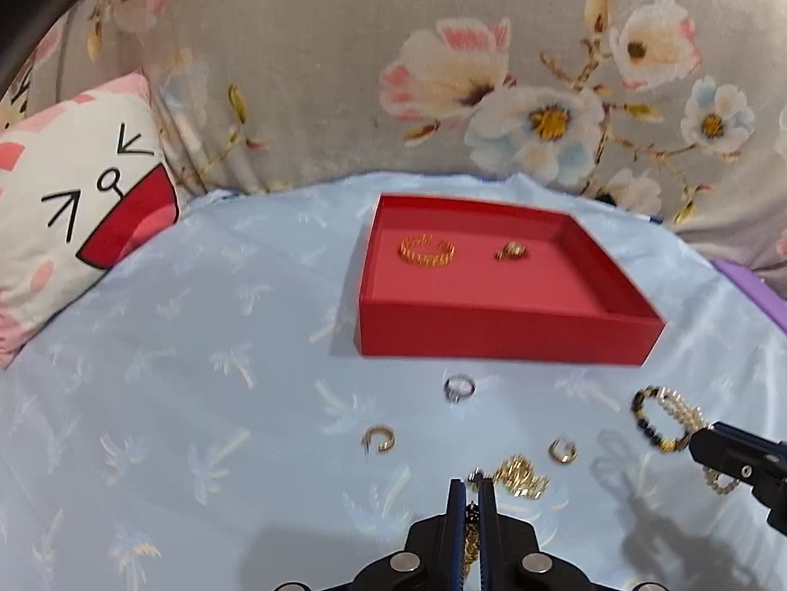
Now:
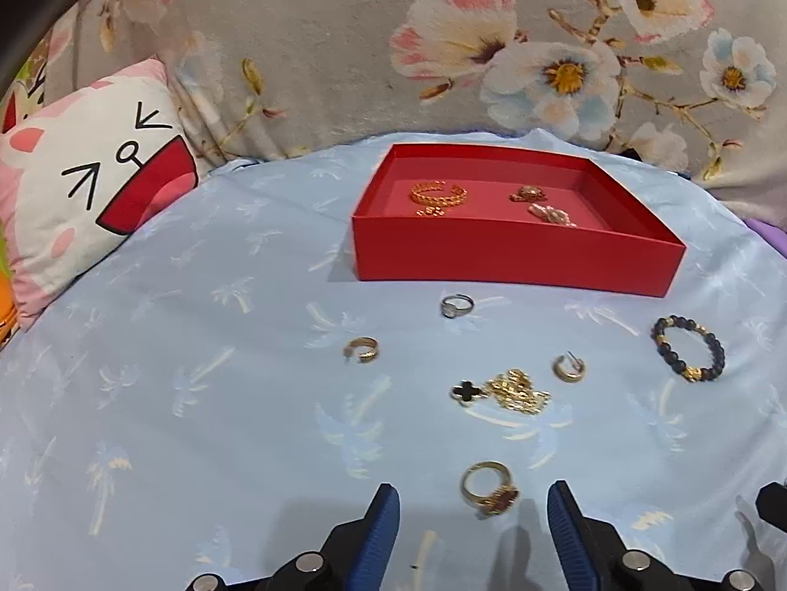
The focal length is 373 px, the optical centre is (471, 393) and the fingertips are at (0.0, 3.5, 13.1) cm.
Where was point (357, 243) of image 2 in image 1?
[362, 321]
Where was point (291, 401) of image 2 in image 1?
[318, 491]
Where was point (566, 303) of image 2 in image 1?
[556, 380]
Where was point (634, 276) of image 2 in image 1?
[616, 351]
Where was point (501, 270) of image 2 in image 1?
[497, 350]
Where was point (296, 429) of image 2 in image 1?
[324, 520]
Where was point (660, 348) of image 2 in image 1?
[639, 423]
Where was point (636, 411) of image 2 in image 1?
[620, 486]
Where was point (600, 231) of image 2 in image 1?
[588, 317]
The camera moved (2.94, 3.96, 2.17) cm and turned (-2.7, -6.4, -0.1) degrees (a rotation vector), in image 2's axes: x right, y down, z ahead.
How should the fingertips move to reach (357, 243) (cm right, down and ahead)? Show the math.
In image 1: (362, 321)
Lens distortion: too large to triangulate
Depth ≈ 22.1 cm
Right of the camera ≈ -7.4 cm
Down from the camera ≈ -9.7 cm
Offset = (right, down, depth) - fingertips = (-7.4, -9.7, 22.1) - (0.0, 3.5, 13.1) = (-7.4, -13.2, 9.0) cm
Would the fingertips close on that exact spot? no
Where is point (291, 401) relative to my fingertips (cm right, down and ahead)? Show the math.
In image 1: (318, 491)
Lens distortion: significant, but it mostly cancels in the depth
With the camera's turn undone = (318, 491) rotated by (2.7, 6.4, 0.1) degrees = (366, 469)
Shift in x = 366 - 291 = 75 px
Pixels from centre = 366 - 471 = -105 px
Depth = (focal length * move right - pixels from centre * move ahead) / shift = (373 * 2.94 - (-105) * 2.17) / 75 = (1096.62 - (-227.85)) / 75 = 1324.47 / 75 = 17.7 cm
Right of the camera ≈ -9.3 cm
Down from the camera ≈ 0.4 cm
Offset = (right, down, depth) - fingertips = (-9.3, 0.4, 17.7) - (0.0, 3.5, 13.1) = (-9.3, -3.1, 4.6) cm
Would the fingertips close on that exact spot? no
